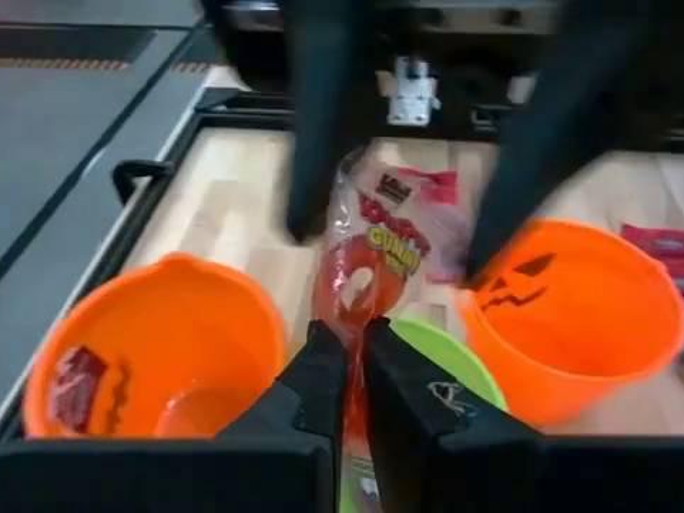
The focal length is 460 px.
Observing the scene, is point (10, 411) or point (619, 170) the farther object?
point (619, 170)

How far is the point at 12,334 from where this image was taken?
1.442 m

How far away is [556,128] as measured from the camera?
0.095 m

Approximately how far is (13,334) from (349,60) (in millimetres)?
1741

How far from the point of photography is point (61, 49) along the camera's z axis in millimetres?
2826

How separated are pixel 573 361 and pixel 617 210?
230 millimetres

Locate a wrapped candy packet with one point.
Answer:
[371,264]

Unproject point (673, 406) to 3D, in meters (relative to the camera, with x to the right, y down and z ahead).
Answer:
(0.279, 0.127, 0.405)

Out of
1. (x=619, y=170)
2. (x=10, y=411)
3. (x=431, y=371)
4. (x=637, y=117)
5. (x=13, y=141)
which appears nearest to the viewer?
(x=431, y=371)

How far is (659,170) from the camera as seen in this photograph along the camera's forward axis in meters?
0.605

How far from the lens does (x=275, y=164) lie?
630 mm

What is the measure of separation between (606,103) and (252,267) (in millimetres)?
432

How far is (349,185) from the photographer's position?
4.60 inches

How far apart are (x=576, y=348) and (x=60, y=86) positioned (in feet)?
9.727

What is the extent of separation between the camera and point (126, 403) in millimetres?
364

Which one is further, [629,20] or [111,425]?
[111,425]

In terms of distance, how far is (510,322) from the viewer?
1.490ft

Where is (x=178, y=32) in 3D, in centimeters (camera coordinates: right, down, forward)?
(-105.7, -145.2, 291.4)
